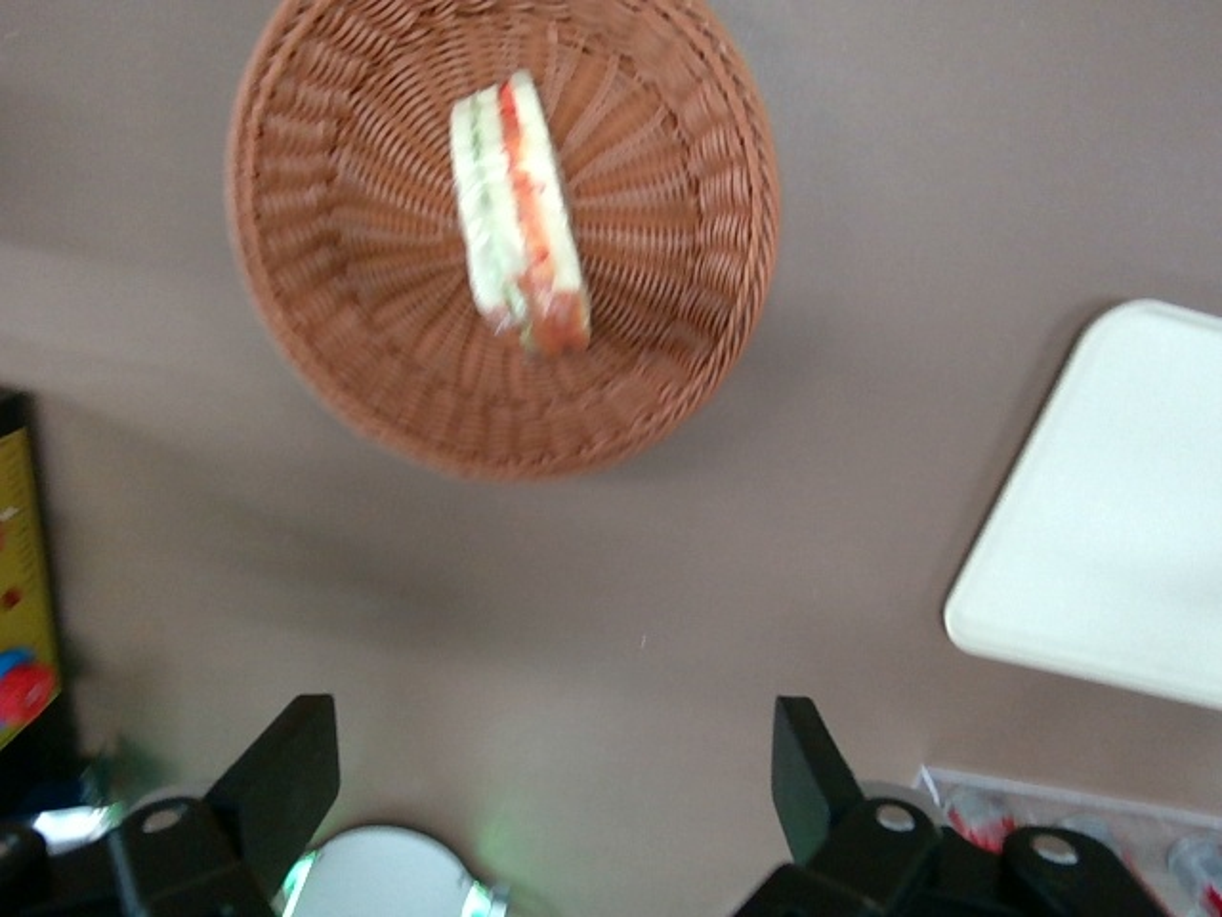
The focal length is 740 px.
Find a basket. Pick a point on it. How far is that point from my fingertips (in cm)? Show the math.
Where the fingertips would meet: pixel (561, 705), depth: about 16.3 cm
Basket: pixel (340, 191), depth: about 42.9 cm
Forward = object depth - fingertip depth = 42.9 - 16.3 = 26.6 cm
Right of the fingertips: about -14.8 cm
Down from the fingertips: about -21.3 cm
Straight-line distance = sqrt(forward^2 + right^2 + down^2) = sqrt(26.6^2 + (-14.8)^2 + (-21.3)^2) = 37.2 cm
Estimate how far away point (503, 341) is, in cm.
46.2
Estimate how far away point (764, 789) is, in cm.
62.5
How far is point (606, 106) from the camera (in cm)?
40.7
